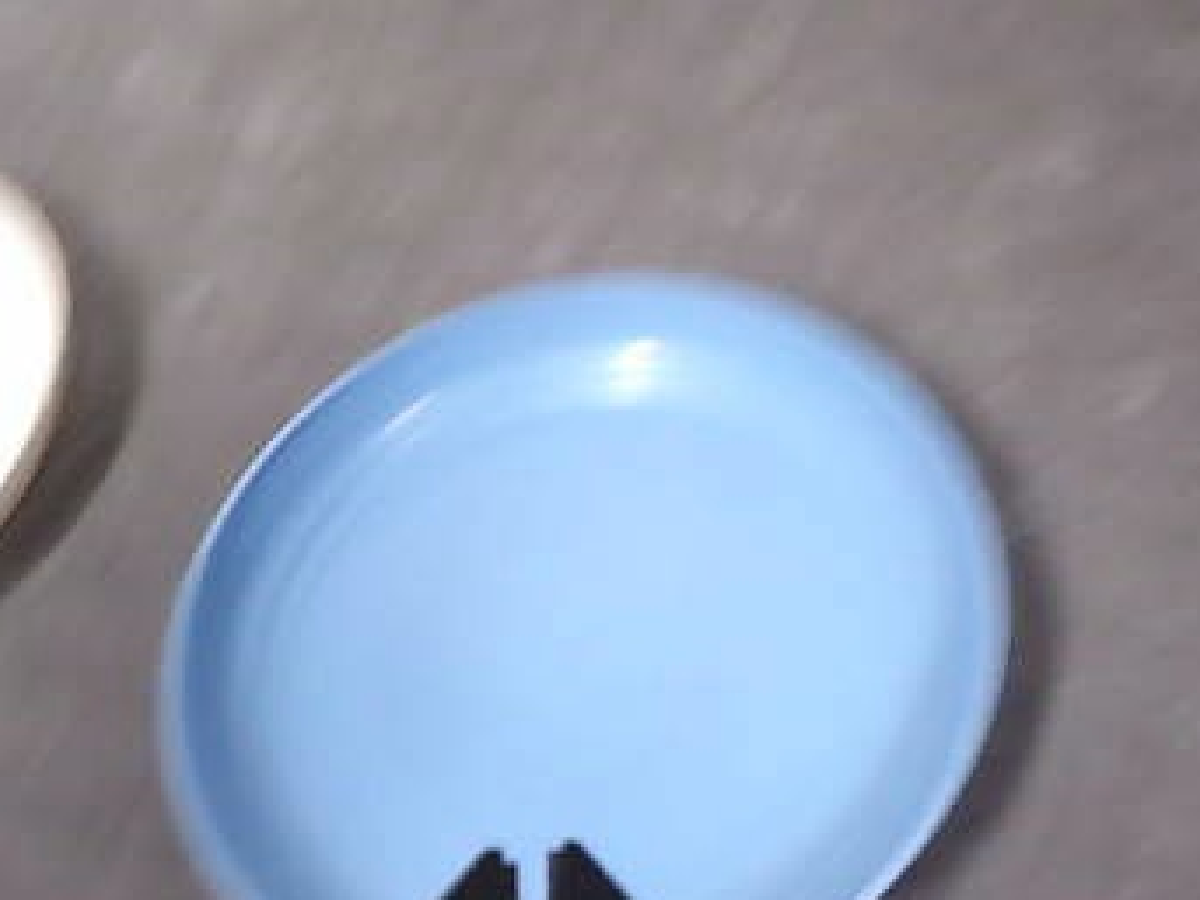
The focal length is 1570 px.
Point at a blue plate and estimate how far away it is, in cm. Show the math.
Location: (617, 569)
Opposite edges: (166, 743), (1003, 558)
Apparent size = sqrt((1003 - 166)^2 + (743 - 558)^2) = 857 px
Physical size: about 19.9 cm
Distance from the camera = focal length * physical size / apparent size = 1570 * 19.9 / 857 = 36.5 cm
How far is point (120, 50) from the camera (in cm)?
56.8
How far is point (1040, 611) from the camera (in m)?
0.365
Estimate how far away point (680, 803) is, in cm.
35.8
